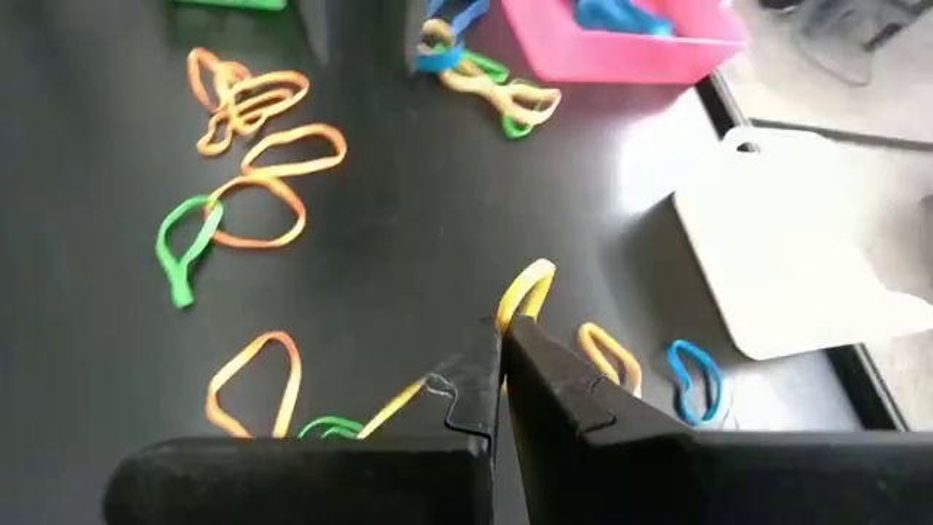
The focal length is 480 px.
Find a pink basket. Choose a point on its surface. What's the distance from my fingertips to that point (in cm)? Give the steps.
Where the fingertips would meet: pixel (510, 339), depth ≈ 10.9 cm
Pink basket: pixel (575, 53), depth ≈ 44.8 cm
Forward = object depth − fingertip depth = 44.8 − 10.9 = 33.9 cm
Right of the fingertips ≈ 9.4 cm
Down from the fingertips ≈ -21.3 cm
Distance = √(forward² + right² + down²) = √(33.9² + 9.4² + (-21.3)²) = 41.1 cm
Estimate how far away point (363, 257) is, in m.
0.332
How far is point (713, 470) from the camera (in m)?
0.035
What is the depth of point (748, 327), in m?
0.393
